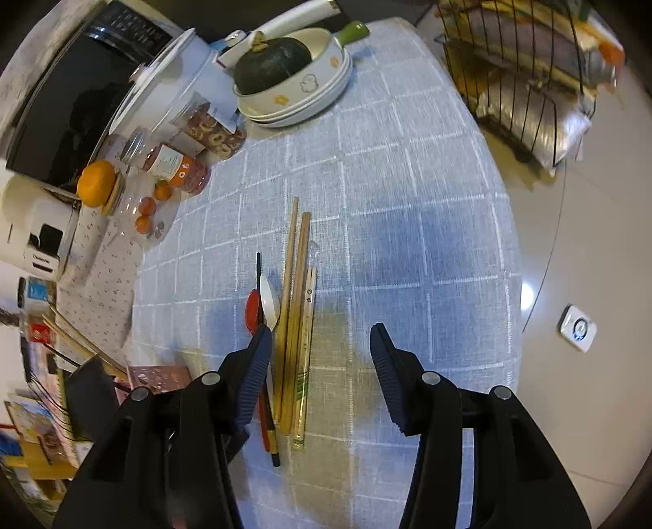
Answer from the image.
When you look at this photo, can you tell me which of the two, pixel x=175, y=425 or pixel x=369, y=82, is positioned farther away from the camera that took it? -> Pixel x=369, y=82.
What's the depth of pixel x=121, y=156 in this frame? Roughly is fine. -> About 24 cm.
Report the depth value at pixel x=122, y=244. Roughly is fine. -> About 52 cm.
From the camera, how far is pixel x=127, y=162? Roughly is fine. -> About 25 cm.
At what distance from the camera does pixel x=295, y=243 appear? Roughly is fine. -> About 26 cm.
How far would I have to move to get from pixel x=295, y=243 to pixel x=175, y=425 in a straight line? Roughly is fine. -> About 21 cm.
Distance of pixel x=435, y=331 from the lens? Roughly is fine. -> About 18 cm.
